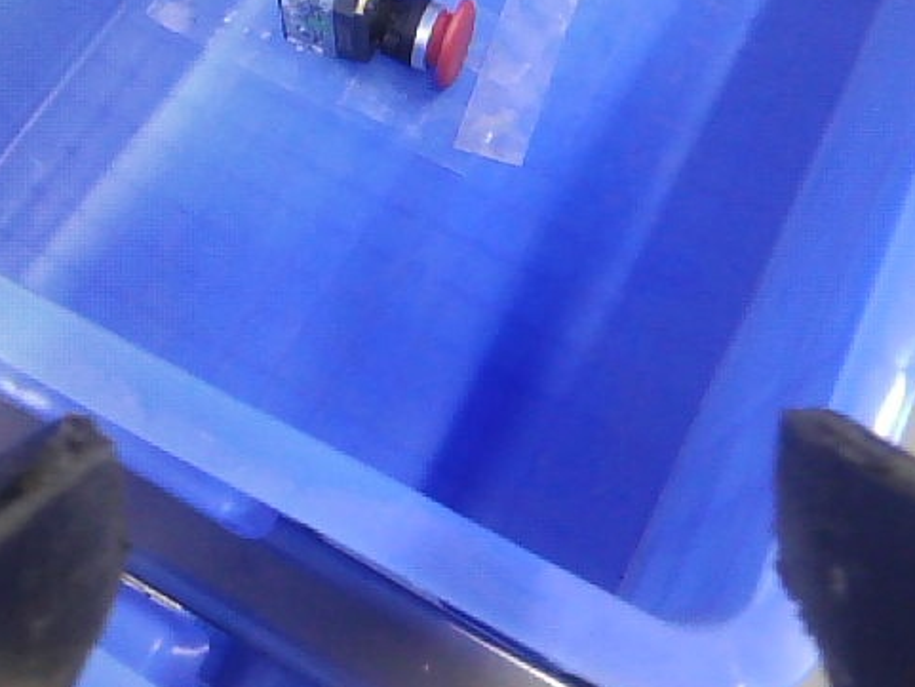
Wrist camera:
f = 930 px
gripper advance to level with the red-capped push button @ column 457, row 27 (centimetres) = 30.7
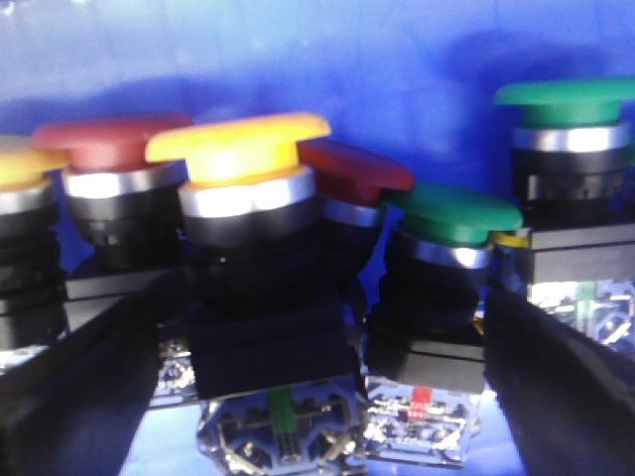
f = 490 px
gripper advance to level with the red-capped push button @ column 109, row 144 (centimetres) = 1.6
